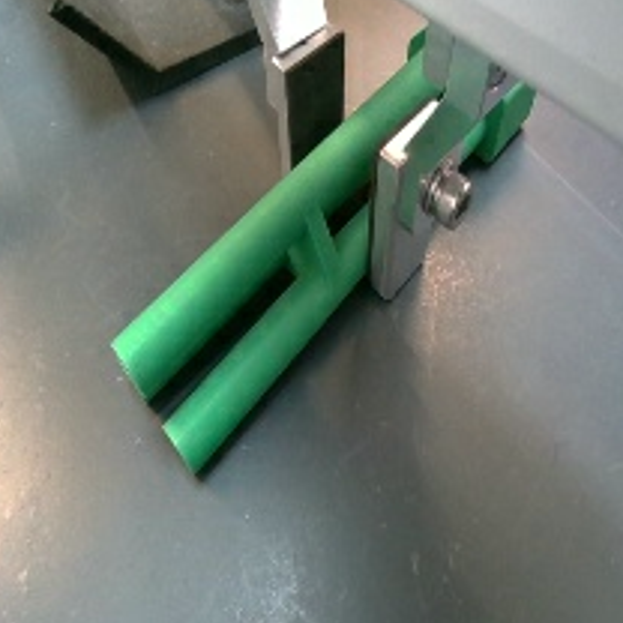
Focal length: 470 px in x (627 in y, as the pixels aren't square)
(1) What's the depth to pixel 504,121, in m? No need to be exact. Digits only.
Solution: 0.16
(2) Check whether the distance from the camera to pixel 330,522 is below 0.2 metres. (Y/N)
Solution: Y
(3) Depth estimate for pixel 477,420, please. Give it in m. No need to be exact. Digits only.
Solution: 0.12
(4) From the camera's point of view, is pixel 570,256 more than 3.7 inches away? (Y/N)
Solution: Y
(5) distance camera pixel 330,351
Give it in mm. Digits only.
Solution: 132
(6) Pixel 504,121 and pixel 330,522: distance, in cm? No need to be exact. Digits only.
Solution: 12
